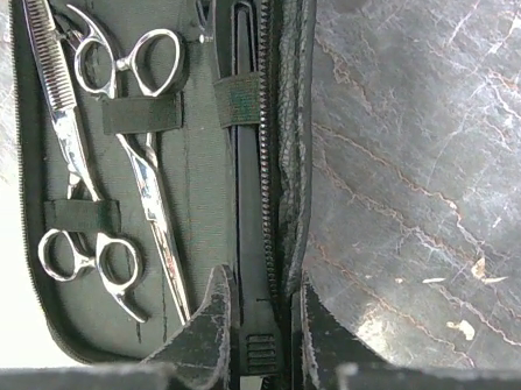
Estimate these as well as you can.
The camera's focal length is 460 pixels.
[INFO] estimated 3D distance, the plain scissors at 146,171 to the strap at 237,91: 3.3 inches
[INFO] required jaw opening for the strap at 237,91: 0.5 inches
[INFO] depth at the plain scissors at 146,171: 8.2 inches
